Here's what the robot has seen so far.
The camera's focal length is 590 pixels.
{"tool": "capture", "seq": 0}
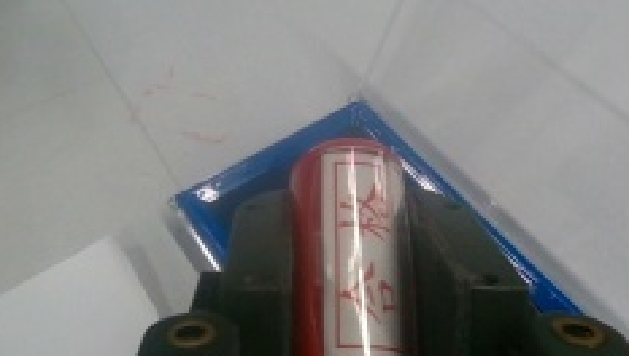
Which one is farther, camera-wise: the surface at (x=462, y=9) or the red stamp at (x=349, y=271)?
The surface at (x=462, y=9), it's more distant.
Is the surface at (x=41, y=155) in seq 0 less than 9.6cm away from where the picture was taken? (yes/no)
no
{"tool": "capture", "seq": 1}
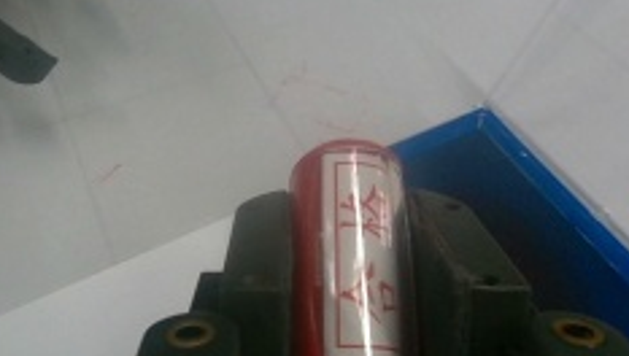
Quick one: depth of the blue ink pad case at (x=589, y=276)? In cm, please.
About 20.9cm from the camera.
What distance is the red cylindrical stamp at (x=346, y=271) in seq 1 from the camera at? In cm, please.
Somewhere near 8.9cm.
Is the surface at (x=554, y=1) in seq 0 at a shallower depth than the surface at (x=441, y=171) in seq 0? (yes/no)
no
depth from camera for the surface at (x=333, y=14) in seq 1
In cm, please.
The surface at (x=333, y=14) in seq 1 sits about 32.2cm away.
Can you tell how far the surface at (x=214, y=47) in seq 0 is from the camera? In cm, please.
Somewhere near 27.6cm.
